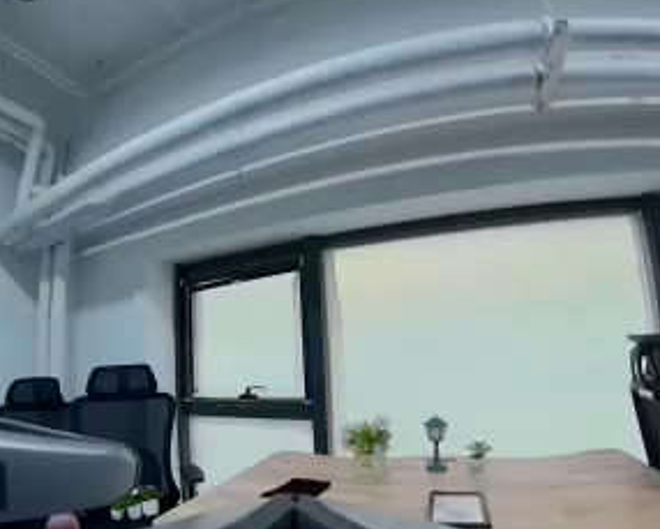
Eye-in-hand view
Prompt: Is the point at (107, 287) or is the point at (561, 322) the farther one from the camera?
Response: the point at (107, 287)

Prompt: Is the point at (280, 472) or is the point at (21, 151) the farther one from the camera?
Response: the point at (21, 151)

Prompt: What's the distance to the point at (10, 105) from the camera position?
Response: 1.66m

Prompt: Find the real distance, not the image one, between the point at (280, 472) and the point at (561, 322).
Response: 1.37m

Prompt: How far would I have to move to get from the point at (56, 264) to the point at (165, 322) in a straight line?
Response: 0.87m

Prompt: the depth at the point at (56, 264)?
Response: 1.89m

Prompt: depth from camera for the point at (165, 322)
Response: 1.93m

